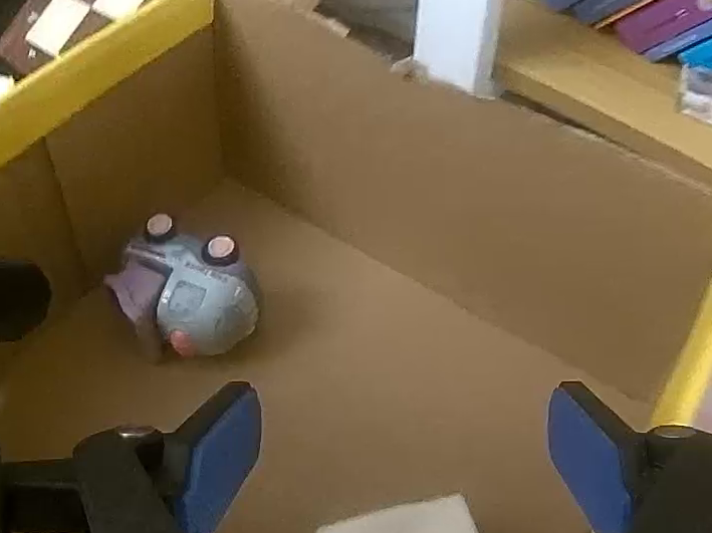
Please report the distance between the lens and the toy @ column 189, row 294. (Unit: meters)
Approx. 0.274 m.
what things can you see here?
there's a toy vehicle lying on its side in a cardboard box, a white thing at the bottom edge, two gripper fingers, and a wooden shelf with some colourful items outside the box.
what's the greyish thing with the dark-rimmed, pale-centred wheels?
a toy vehicle
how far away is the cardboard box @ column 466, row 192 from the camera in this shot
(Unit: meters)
Approx. 0.282 m.
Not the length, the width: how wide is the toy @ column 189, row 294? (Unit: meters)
Approx. 0.051 m.
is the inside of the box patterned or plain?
it's plain brown cardboard with no printed pattern on the inside.
